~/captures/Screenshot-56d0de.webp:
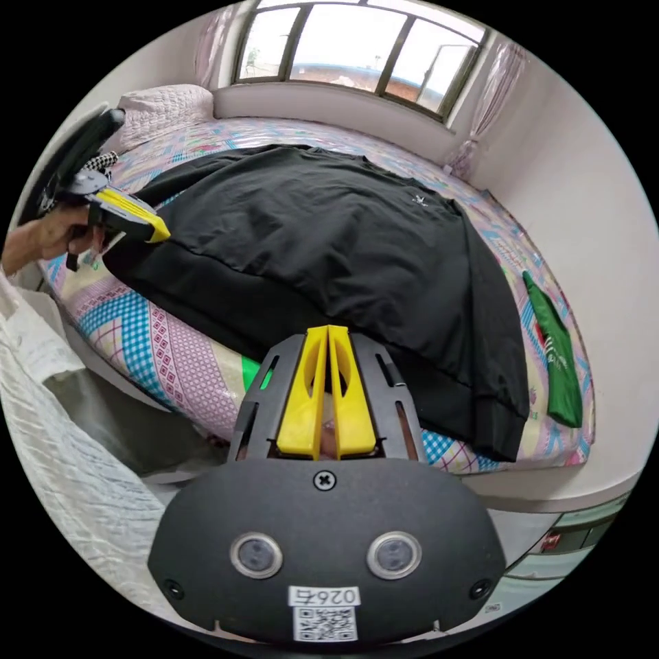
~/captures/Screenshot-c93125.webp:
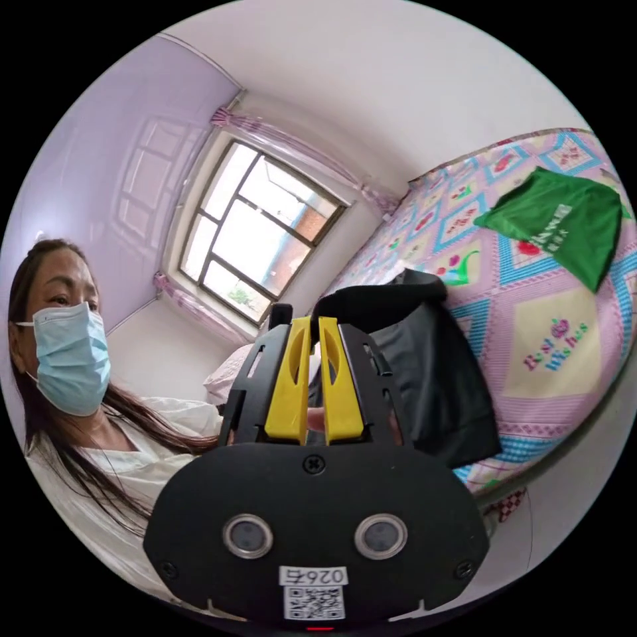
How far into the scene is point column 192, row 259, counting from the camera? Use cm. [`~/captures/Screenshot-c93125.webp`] Approximately 343.9 centimetres
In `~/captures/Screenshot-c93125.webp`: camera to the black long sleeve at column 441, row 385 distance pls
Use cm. Approximately 41.6 centimetres
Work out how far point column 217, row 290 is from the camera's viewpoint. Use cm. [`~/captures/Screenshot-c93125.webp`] Approximately 376.8 centimetres
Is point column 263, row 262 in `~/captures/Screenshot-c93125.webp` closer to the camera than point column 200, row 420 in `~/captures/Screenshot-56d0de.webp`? No
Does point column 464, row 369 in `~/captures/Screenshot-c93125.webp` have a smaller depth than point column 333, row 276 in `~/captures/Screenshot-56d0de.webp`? No
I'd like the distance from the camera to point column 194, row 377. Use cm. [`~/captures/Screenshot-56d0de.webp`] Approximately 19.8 centimetres
